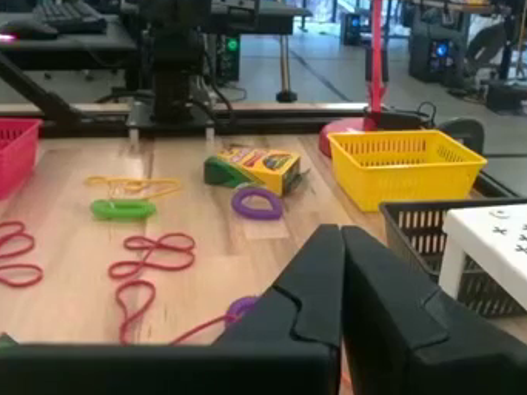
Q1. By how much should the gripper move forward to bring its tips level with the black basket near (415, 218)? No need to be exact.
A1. Approx. 30cm.

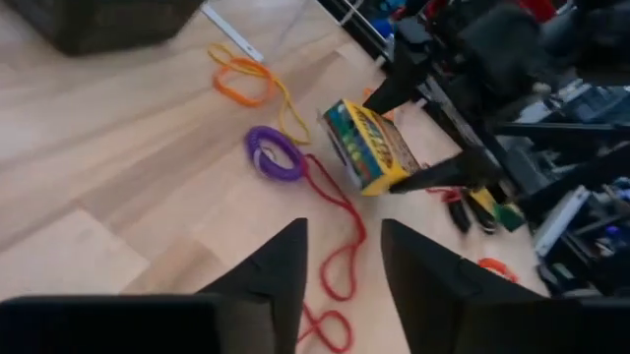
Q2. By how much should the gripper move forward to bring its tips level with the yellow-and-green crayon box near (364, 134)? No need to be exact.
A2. Approx. 15cm.

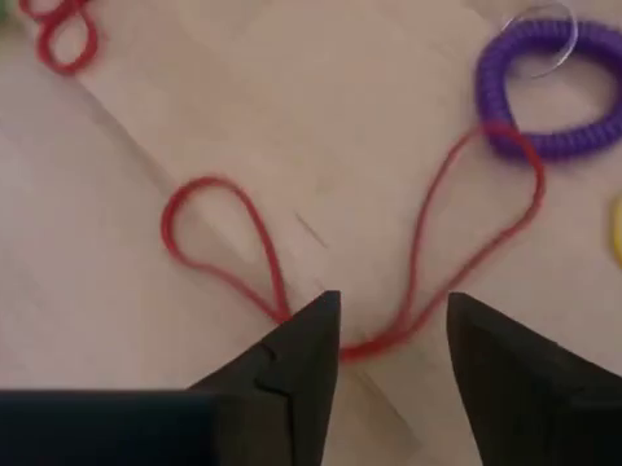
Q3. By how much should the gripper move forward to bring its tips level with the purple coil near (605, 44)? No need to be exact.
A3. Approx. 4cm.

